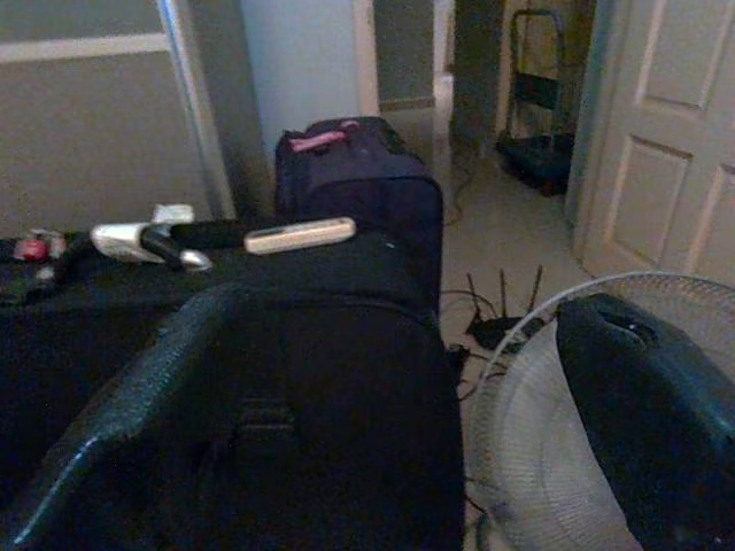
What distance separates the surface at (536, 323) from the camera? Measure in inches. It's about 23.9 inches away.
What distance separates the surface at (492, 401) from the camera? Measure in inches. It's about 24.3 inches away.
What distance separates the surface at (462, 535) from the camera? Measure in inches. It's about 24.2 inches away.
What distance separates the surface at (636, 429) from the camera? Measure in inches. It's about 2.9 inches away.
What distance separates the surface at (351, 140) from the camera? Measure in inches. It's about 32.1 inches away.
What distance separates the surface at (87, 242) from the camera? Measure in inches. It's about 20.8 inches away.
